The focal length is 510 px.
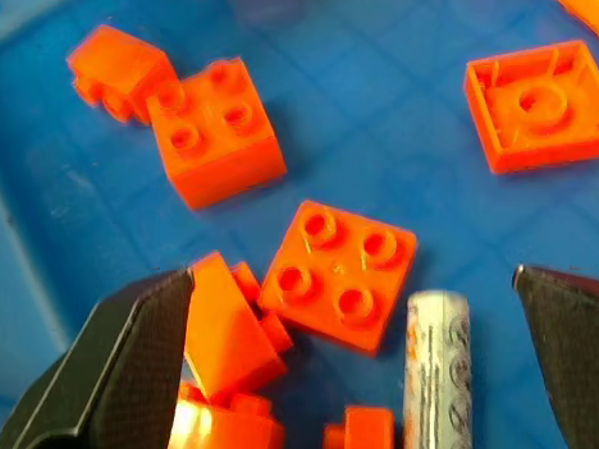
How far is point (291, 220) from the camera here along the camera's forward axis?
14.0 centimetres

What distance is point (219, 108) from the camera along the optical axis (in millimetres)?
142

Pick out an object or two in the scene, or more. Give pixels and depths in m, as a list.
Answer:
- silvery battery [437, 408]: 0.104 m

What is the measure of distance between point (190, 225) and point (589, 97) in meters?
0.112

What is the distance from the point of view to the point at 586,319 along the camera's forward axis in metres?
0.079

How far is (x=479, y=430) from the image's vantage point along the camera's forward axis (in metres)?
0.110

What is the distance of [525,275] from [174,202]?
0.313ft

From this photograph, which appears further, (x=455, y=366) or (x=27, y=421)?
(x=455, y=366)

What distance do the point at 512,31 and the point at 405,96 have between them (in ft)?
0.135

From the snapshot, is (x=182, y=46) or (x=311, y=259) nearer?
(x=311, y=259)

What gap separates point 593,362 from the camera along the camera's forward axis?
7.7 centimetres

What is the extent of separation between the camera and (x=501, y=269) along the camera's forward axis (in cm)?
12.7

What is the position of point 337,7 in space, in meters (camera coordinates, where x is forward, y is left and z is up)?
(0.180, -0.013, 0.076)

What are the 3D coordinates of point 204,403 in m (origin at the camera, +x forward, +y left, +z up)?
(0.106, 0.020, -0.038)

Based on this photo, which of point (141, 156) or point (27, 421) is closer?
point (27, 421)

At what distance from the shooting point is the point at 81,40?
187 mm

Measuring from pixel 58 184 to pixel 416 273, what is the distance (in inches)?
4.37

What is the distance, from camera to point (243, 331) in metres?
0.113
